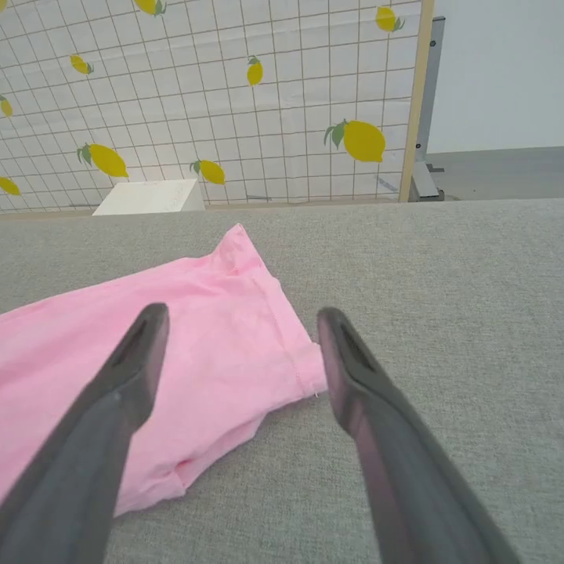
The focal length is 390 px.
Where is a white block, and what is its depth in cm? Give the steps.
Pixel: (164, 197)
Edges: (103, 199), (201, 194)
Span in the image = sqrt((201 - 103)**2 + (199 - 194)**2) = 98 px
True span ~ 23.8 cm
Depth = focal length * true span / span in the image = 390 * 23.8 / 98 = 94.7 cm
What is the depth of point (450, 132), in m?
0.888
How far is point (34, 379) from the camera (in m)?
0.241
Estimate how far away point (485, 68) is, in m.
0.785
